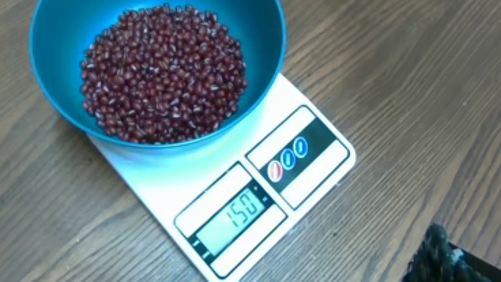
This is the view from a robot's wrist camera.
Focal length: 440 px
How deep is the white scale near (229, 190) relative to the fingertips, in the gripper's pointing direction?
a: 19.7 cm
b: 38.0 cm
-> a
how far is the display off the gripper centerline, left or right in cm?
-> 2.0 cm right.
What's the depth to the display?
a: 14.8 cm
b: 6.7 cm
c: 3.1 cm
d: 32.4 cm
-> d
Could you tell me how far to the left or right the white scale is from the fingers in cm?
-> 1.5 cm right.
